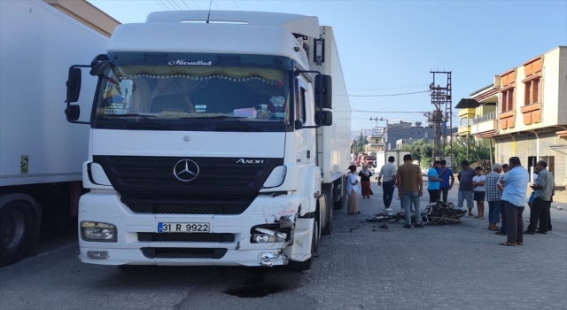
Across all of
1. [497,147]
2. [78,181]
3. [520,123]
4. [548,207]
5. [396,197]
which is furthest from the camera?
[497,147]

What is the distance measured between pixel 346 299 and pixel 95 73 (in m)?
3.93

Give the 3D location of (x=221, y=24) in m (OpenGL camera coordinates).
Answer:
(-0.77, 1.62, -6.21)

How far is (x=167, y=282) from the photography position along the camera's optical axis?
21.0 feet

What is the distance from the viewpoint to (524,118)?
29469 mm

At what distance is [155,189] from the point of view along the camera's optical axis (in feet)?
18.3

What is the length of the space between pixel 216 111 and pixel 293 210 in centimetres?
143

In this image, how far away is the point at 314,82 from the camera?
618 centimetres

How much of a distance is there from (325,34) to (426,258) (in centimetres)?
413

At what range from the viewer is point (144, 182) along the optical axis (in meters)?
5.59

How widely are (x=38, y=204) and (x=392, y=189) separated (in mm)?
10410

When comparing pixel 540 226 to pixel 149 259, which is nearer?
pixel 149 259

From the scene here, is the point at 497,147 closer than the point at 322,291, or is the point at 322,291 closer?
the point at 322,291

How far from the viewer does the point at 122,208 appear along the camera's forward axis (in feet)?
18.2

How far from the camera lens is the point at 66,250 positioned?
8852mm

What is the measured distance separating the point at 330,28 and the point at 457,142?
2035 inches

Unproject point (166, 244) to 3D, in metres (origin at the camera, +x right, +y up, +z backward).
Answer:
(-1.30, -0.99, -5.54)

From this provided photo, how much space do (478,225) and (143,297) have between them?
30.8 feet

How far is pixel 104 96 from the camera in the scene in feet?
19.1

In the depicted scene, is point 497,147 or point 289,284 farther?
point 497,147

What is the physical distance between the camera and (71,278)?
263 inches

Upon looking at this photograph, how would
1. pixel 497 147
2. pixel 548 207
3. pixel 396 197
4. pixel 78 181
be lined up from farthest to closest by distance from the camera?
pixel 497 147 → pixel 396 197 → pixel 548 207 → pixel 78 181

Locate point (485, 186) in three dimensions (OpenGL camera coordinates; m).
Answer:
(5.05, -0.79, -12.57)
